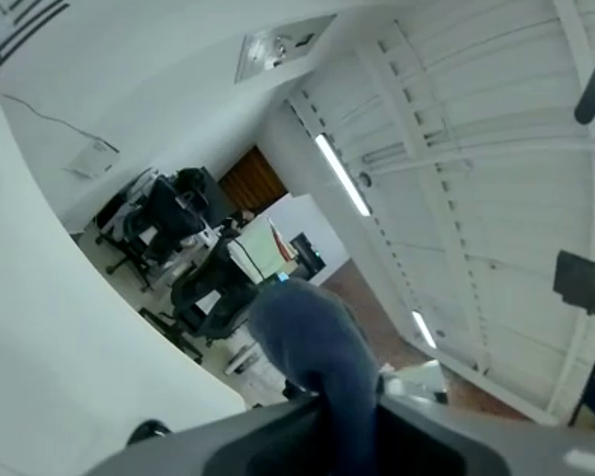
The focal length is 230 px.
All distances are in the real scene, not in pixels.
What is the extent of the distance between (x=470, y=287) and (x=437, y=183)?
5.003 feet

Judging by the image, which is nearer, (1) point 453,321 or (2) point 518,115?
(2) point 518,115

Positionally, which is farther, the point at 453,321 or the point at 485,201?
the point at 453,321

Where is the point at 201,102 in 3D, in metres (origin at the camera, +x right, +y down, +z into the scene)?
(-0.597, -0.837, 1.334)

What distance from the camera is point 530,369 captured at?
1.924 m

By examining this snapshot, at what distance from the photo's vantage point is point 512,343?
7.024ft

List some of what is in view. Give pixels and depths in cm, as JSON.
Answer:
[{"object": "cloth", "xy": [328, 398], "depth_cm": 7.7}]

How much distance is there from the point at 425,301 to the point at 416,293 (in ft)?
0.768

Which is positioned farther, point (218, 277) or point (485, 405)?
point (485, 405)

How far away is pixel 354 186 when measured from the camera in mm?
2752

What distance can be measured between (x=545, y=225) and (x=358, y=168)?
241.3 centimetres

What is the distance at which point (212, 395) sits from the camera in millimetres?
379

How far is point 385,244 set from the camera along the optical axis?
3.758 metres

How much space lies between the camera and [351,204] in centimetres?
380.4

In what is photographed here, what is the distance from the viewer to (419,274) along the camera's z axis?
3.460 metres

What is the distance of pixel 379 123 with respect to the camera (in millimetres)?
2328

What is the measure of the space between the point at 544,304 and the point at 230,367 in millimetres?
3368

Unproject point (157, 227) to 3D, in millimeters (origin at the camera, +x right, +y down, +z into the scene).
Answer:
(-1085, -112, 1720)
